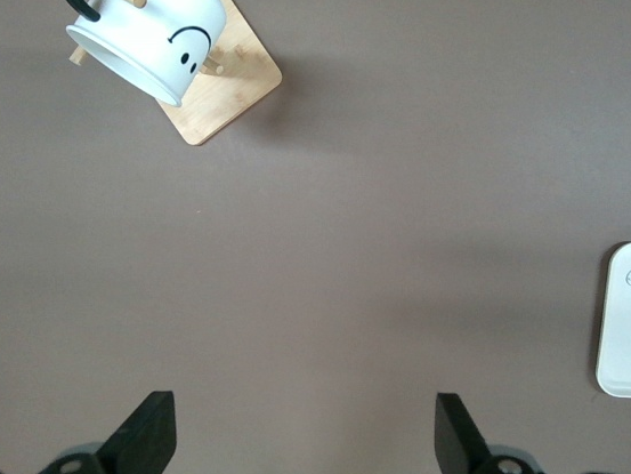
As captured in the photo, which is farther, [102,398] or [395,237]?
[102,398]

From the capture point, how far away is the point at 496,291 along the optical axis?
60.6 cm

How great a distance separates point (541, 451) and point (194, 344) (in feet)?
1.763

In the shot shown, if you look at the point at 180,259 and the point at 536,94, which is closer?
the point at 536,94

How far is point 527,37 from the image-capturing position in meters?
0.565

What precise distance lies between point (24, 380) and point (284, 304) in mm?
433

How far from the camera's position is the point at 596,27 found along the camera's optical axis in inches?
21.85

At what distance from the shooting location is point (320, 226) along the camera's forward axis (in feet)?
2.040

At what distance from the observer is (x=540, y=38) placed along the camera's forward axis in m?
0.564

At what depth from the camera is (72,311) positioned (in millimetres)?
675

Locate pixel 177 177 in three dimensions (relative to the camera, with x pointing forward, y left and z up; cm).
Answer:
(63.5, 19.5, 8.4)

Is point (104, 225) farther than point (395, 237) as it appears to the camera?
Yes

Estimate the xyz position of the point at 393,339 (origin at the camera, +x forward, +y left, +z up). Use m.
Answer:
(0.629, -0.112, -0.148)

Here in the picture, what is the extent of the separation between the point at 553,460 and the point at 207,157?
26.36 inches

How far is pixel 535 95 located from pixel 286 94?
33.0 cm

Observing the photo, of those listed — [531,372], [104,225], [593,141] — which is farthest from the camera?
[104,225]

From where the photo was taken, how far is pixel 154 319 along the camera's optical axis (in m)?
0.663

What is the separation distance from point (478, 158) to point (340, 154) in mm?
186

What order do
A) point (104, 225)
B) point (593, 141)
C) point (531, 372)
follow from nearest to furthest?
point (593, 141) < point (531, 372) < point (104, 225)

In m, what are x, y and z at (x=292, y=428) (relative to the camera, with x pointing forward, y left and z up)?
(0.661, 0.034, -0.290)

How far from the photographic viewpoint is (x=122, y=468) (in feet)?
0.384

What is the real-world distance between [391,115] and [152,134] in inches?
13.15

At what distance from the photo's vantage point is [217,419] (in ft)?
2.203
